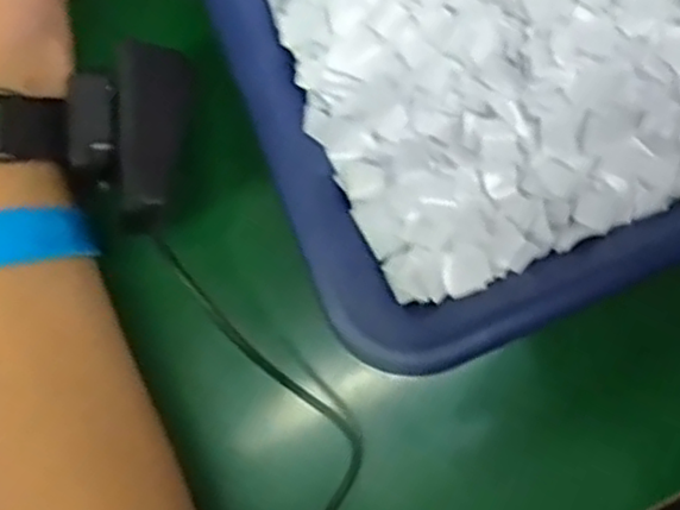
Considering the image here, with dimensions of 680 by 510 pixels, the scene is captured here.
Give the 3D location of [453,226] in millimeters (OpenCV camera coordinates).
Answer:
(49, -12, 325)

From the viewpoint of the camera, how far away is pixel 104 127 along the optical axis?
0.302 metres

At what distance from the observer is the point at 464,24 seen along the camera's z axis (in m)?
0.331

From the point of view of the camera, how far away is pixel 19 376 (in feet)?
0.969

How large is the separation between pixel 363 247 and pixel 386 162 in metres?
0.037

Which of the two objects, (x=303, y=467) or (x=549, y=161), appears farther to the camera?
(x=303, y=467)

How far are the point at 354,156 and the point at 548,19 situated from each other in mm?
105

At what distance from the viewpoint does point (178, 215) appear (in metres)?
0.362

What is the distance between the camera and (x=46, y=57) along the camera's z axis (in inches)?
12.85

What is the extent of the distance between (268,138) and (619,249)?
0.152 metres

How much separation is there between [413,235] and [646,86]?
120mm

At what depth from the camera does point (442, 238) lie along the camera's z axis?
326mm

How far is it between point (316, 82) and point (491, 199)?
9.0cm

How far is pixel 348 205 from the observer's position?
0.332 m

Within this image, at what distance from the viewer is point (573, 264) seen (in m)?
0.317

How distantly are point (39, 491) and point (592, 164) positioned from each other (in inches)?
9.30

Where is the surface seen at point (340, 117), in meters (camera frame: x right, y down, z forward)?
(0.002, -0.059, 0.333)

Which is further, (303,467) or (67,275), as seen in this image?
(303,467)

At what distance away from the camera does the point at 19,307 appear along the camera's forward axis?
0.298 meters

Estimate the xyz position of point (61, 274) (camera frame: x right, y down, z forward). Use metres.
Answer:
(-0.099, 0.005, 0.314)
